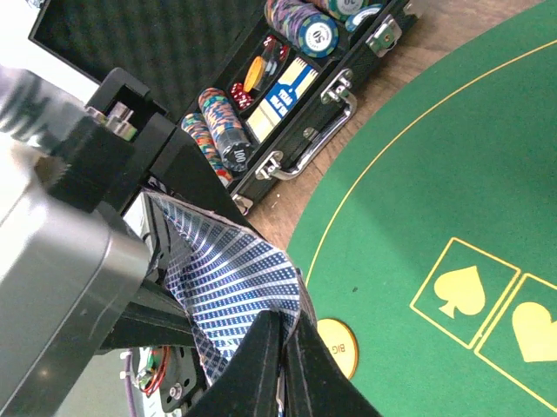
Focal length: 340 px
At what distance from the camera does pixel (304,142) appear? Approximately 33.2 centimeters.
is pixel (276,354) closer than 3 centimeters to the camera No.
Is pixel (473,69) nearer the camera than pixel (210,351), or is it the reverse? Pixel (210,351).
